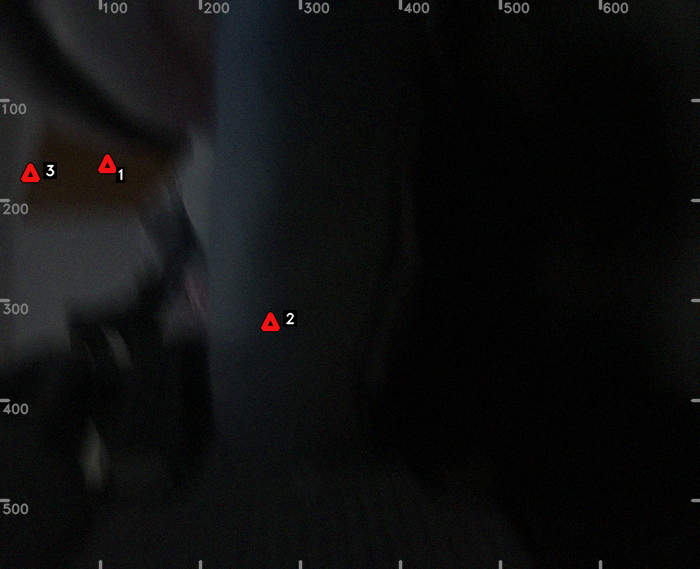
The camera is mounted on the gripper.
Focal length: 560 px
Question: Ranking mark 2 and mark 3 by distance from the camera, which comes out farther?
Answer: That's mark 3.

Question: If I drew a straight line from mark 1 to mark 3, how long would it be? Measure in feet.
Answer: Around 1.6 ft.

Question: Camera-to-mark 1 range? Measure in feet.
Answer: 8.1 ft, roughly.

